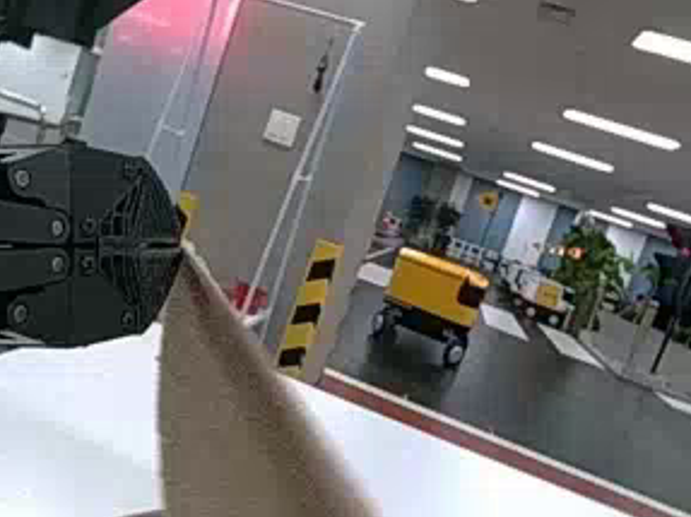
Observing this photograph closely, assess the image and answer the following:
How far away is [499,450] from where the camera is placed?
280.1 centimetres

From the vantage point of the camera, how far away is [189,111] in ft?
6.945

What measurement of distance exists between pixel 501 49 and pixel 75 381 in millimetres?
4956

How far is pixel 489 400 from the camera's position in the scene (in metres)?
3.610

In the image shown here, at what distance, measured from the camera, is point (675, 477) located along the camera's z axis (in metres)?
3.272

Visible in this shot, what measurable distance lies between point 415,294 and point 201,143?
231.3 centimetres

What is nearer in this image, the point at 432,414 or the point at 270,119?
the point at 270,119

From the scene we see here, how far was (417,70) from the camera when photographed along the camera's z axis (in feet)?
7.871

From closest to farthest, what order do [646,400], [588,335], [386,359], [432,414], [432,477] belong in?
[432,477] < [432,414] < [386,359] < [646,400] < [588,335]

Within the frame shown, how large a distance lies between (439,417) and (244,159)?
1.852 m

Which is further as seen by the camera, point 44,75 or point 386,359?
point 44,75

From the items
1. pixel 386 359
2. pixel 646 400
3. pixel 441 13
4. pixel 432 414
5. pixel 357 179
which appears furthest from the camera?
pixel 646 400

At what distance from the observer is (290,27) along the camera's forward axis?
201.4 cm

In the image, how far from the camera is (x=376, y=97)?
1.958 meters

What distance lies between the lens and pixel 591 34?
3762 millimetres

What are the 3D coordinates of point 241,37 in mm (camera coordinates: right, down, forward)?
(-415, -890, 2071)

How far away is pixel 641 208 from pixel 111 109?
23.681 ft

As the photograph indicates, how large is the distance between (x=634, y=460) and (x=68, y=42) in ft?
12.339

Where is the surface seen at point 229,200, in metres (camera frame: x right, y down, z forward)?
(-0.467, -0.235, 2.117)

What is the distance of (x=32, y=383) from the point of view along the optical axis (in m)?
0.419

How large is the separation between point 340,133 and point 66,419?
172.4 cm

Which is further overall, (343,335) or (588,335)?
(588,335)

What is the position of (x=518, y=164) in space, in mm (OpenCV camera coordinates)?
(2357, -1279, 7011)
